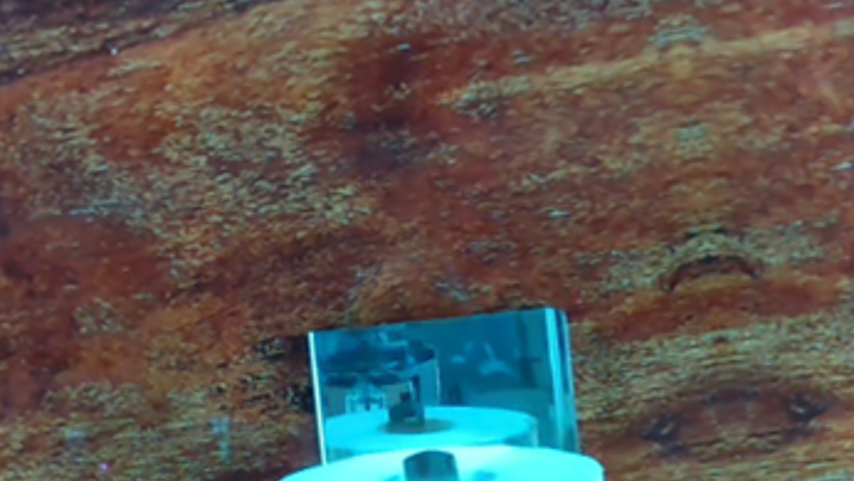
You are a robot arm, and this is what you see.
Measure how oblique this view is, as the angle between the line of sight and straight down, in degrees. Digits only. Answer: 1
